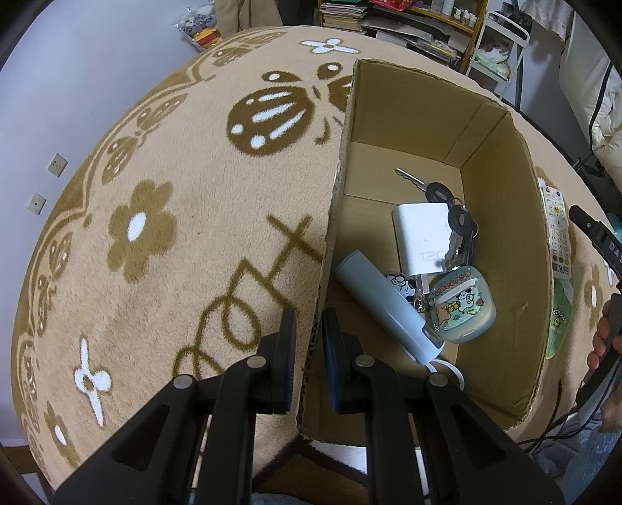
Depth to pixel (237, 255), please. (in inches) 8.2 in
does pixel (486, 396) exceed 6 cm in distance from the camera Yes
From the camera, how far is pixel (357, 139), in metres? 0.229 m
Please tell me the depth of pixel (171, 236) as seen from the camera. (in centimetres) 21.6 cm
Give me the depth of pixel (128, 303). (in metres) 0.197 m
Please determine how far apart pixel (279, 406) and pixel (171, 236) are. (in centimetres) 20.9 cm
